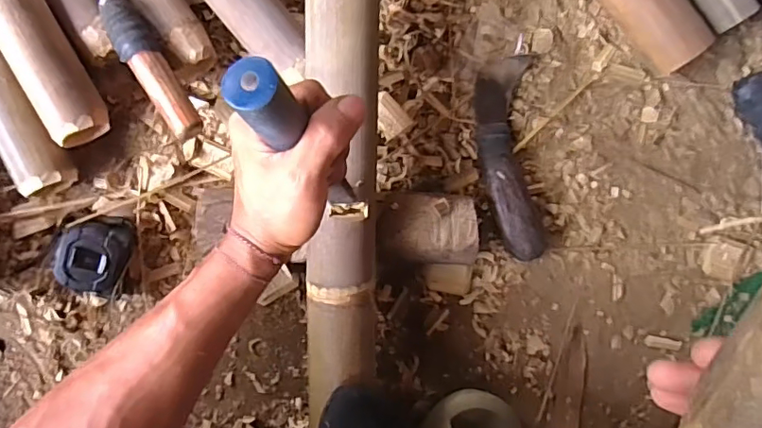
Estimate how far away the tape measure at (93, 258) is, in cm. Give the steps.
Opposite edges: (52, 258), (132, 258)
Physical size ≈ 7.8 cm
Size in pixels = 132 − 52 = 80 px
Focal length ≈ 530 px
Depth = focal length × physical size ÷ size in pixels = 530 × 7.8 ÷ 80 = 51.7 cm
